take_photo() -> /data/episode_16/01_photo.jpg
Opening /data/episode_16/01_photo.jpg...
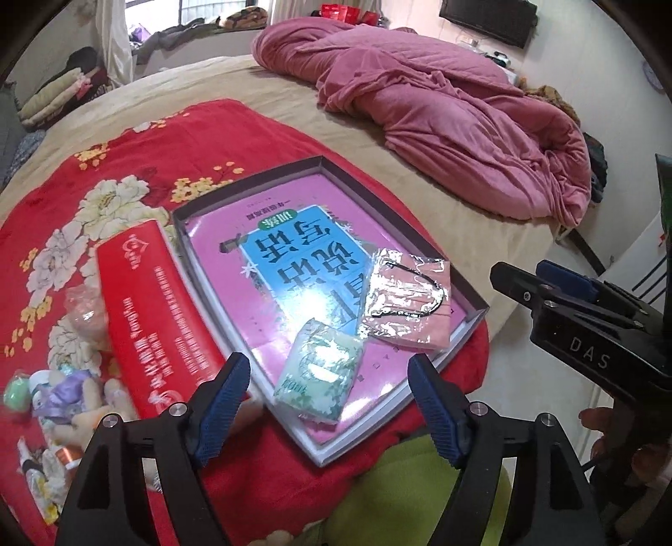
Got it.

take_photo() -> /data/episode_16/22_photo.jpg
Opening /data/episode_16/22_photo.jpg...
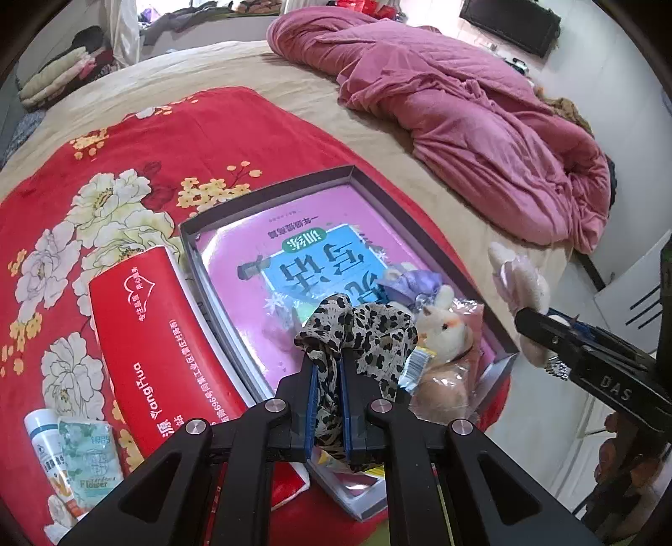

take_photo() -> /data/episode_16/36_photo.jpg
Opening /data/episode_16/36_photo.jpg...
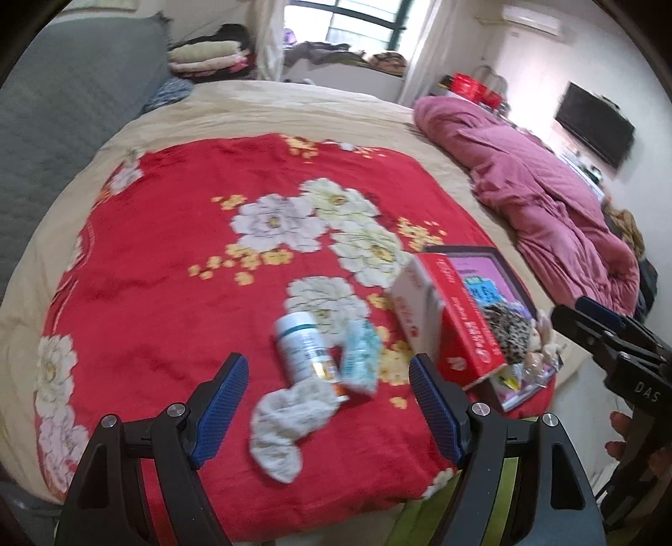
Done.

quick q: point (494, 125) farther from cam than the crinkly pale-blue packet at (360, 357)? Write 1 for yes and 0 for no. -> 1
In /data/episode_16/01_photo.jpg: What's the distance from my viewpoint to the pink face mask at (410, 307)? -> About 24.2 centimetres from the camera.
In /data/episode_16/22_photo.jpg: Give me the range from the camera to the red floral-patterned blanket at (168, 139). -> Its depth is about 32.5 centimetres.
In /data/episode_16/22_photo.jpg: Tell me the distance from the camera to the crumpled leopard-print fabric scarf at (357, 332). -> About 12.0 centimetres.
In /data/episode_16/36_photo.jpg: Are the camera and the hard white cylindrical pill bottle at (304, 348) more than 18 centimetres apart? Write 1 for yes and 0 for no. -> 1
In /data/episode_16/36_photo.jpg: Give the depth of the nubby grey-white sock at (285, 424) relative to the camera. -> Roughly 19.3 centimetres.
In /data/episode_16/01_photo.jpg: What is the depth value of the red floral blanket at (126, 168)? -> It's about 33.1 centimetres away.
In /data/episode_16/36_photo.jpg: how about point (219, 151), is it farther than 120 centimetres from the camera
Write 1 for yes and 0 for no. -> 0
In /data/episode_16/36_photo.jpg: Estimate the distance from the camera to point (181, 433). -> I'd estimate 6.4 centimetres.
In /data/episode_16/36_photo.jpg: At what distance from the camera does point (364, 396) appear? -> It's 27.6 centimetres away.
